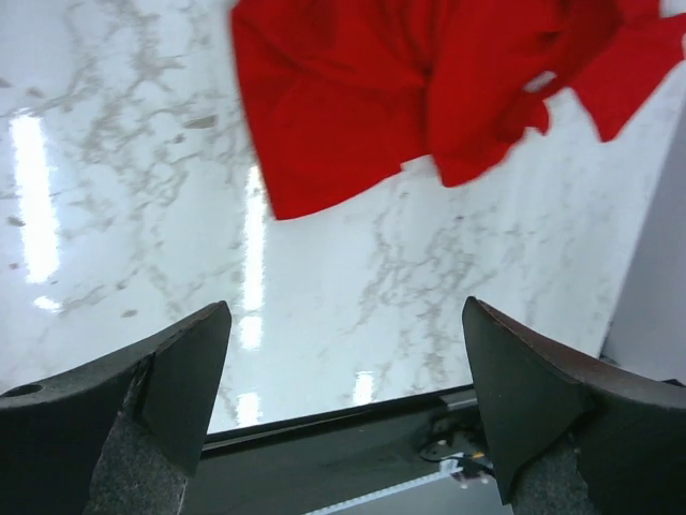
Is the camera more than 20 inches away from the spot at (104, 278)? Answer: no
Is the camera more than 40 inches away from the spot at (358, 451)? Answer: no
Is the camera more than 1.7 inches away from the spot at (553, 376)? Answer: yes
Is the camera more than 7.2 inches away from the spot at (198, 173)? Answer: yes
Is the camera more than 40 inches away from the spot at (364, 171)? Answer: no
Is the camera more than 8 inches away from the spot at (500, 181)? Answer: yes
